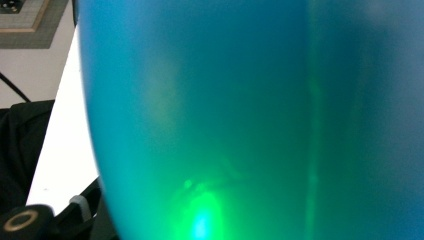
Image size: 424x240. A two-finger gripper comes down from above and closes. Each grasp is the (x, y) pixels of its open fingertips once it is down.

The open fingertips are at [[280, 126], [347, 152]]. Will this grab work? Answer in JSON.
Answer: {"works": false, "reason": "slips"}

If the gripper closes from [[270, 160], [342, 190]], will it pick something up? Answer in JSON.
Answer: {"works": true}

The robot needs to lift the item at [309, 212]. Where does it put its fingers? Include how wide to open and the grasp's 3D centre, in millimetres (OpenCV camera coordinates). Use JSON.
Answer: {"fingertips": [[271, 164], [343, 196]], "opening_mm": 33, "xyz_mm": [42, 26, 95]}

